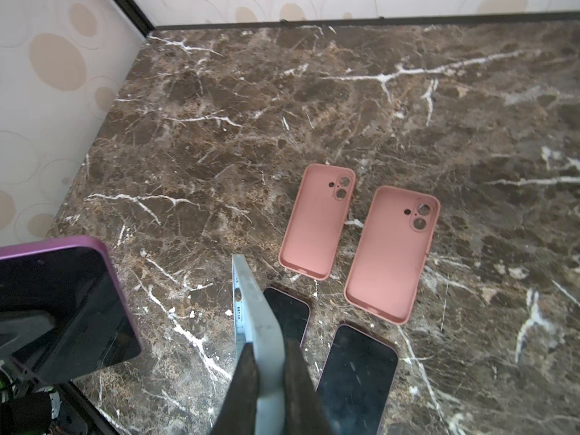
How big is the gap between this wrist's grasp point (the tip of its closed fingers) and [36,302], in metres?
0.14

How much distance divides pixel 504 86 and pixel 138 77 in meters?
0.71

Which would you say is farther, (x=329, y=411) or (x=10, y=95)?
(x=10, y=95)

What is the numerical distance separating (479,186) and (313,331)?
26.0cm

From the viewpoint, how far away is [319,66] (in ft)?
1.38

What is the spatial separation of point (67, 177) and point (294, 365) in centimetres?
75.9

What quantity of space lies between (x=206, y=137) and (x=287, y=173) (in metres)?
0.19

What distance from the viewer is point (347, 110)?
0.38 meters

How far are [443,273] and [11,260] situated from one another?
36.5cm

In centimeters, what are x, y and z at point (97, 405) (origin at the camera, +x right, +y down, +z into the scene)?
(-30.8, 28.0, 36.8)

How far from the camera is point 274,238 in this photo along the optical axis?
14.21 inches

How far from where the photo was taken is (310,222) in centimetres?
35.0

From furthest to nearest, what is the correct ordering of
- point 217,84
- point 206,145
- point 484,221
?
point 217,84 > point 206,145 > point 484,221

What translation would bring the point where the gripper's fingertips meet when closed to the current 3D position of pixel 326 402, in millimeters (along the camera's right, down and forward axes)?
(49, 150, 191)

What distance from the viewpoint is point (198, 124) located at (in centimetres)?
46.7

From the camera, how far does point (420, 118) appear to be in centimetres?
35.0

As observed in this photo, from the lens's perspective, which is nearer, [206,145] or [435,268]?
[435,268]

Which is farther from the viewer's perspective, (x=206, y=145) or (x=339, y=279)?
(x=206, y=145)

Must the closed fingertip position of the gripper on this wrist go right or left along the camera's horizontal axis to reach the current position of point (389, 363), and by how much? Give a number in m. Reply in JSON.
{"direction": "right", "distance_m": 0.117}

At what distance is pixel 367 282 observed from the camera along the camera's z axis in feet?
1.02

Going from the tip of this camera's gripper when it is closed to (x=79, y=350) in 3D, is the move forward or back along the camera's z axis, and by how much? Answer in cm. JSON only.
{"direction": "forward", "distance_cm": 7.7}

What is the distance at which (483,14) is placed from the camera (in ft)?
1.25

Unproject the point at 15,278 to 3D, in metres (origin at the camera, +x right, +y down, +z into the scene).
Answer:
(-0.143, 0.030, 0.117)

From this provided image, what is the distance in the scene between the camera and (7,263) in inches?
4.35

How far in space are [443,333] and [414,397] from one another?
71 mm

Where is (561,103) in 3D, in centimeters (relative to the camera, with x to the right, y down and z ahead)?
(31.8, -12.6, 30.9)

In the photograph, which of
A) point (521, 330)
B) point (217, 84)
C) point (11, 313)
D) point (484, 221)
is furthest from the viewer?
point (217, 84)
